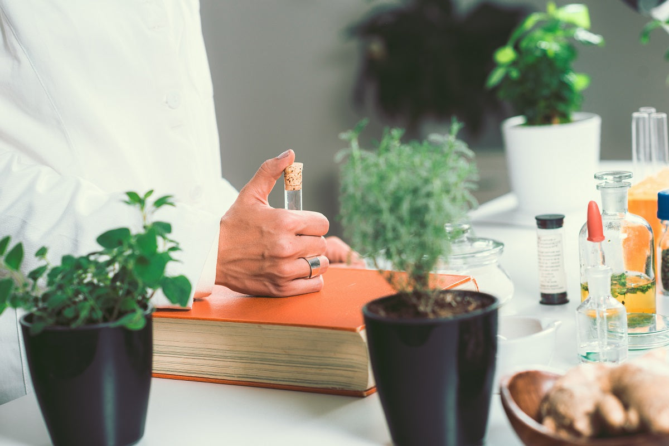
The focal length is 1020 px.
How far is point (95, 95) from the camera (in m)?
1.16
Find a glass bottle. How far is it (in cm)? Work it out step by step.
Location: (623, 247)
Opposite edges: (608, 171), (635, 312)
Size in pixels = sqrt((635 - 608)^2 + (312 - 171)^2) = 144 px
True size: about 14.1 cm
Depth = focal length * true size / size in pixels = 1020 * 14.1 / 144 = 99.9 cm
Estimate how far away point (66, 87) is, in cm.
112.3
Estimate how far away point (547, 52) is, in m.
1.60
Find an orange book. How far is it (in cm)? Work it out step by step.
Location: (279, 337)
Opposite edges: (153, 353), (474, 289)
Size in pixels = sqrt((474 - 153)^2 + (353 - 289)^2) = 327 px
True size: about 28.5 cm
Depth = focal length * true size / size in pixels = 1020 * 28.5 / 327 = 88.9 cm
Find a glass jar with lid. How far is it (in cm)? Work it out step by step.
Location: (477, 261)
Opposite edges: (445, 224), (511, 296)
Size in pixels = sqrt((511 - 445)^2 + (296 - 224)^2) = 98 px
True size: about 10.3 cm
Depth = focal length * true size / size in pixels = 1020 * 10.3 / 98 = 107.2 cm
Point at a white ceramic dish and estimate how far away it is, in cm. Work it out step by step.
Location: (524, 342)
Opposite edges: (496, 365), (559, 320)
Size in pixels = sqrt((559 - 496)^2 + (365 - 320)^2) = 77 px
True size: about 6.5 cm
Depth = focal length * true size / size in pixels = 1020 * 6.5 / 77 = 86.1 cm
